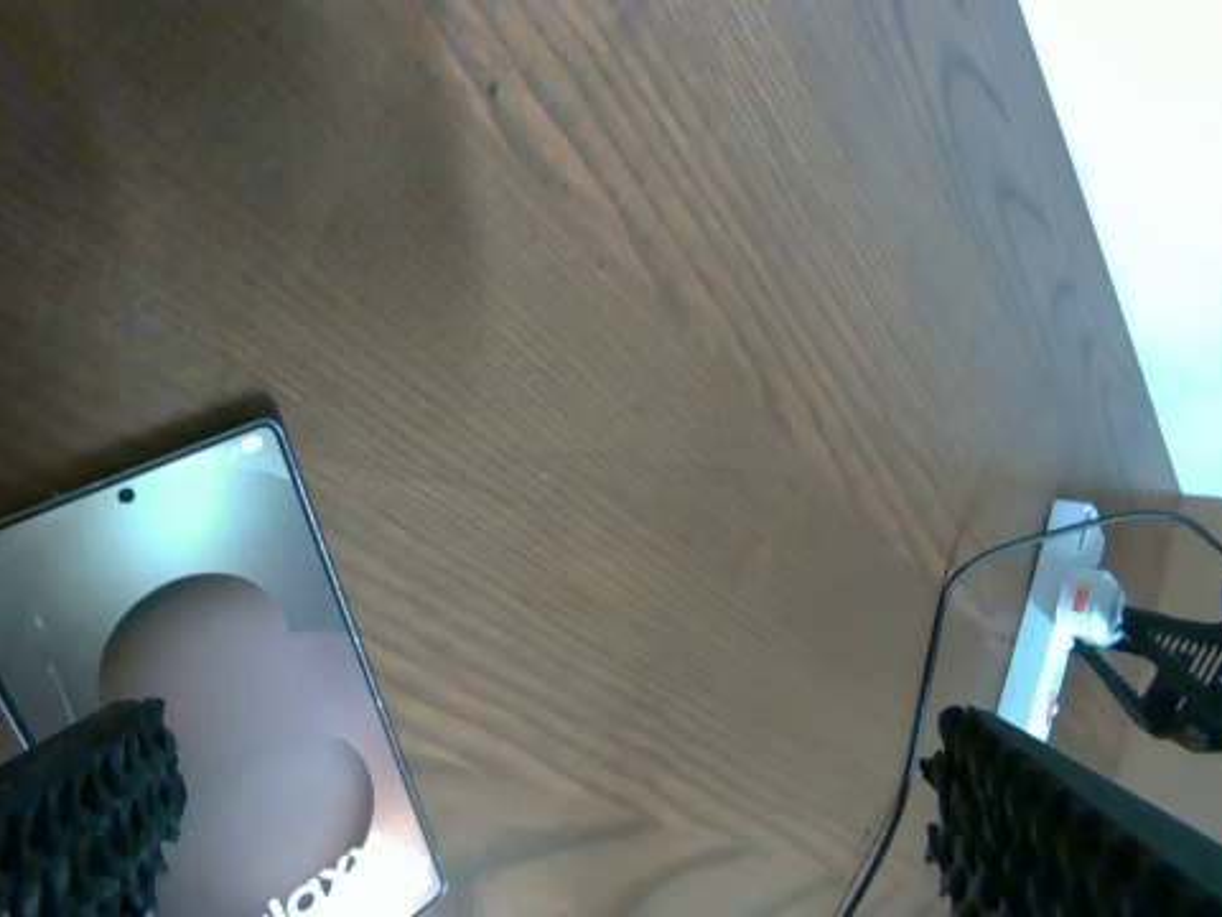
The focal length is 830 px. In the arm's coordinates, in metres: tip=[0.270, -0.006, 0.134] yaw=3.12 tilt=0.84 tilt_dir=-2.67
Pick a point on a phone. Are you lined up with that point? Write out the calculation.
Phone: at (151, 589)
Where the gripper would land if it went straight down: (163, 562)
Error right in the image ≈ -0.003 m
Error up in the image ≈ -0.006 m
Image right, in the arm's axes = (cos(yaw), sin(yaw)) = (cos(3.12), sin(3.12)) = (-1.000, 0.022)
Image up, in the arm's axes = (-sin(yaw), cos(yaw)) = (-0.022, -1.000)
Move = error right * image right + error up * image up = -0.003 * (-1.000, 0.022) + (-0.006) * (-0.022, -1.000) = (0.003, 0.006) m
New position = tip + move = (0.270, -0.006) + (0.003, 0.006) = (0.273, 0.000) m
Distance to move = sqrt(0.003^2 + 0.006^2) = 0.007 m
Lined up (within 0.02 m)? 0.007 < 0.02, so yes
